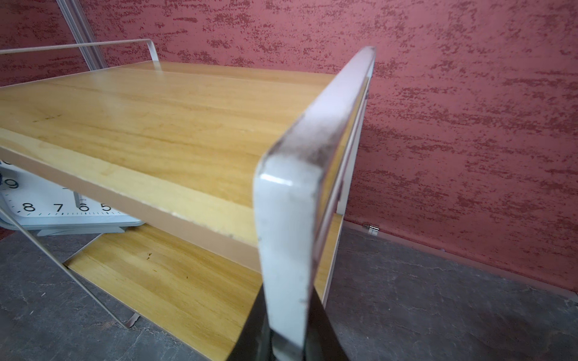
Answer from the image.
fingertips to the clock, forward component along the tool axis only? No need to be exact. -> about 13 centimetres
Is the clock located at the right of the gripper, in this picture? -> no
